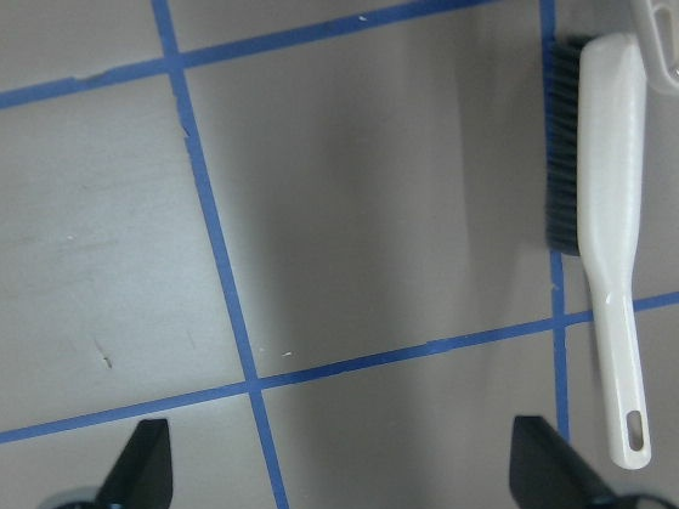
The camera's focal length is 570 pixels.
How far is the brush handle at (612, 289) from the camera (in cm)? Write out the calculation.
True size: about 27.2 cm
Opposite edges: (609, 34), (615, 462)
Size in the image = sqrt((615 - 609)^2 + (462 - 34)^2) = 428 px
Depth = focal length * true size / size in the image = 570 * 27.2 / 428 = 36.2 cm
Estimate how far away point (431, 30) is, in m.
0.363
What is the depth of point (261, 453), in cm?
45.8
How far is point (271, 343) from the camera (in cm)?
42.7
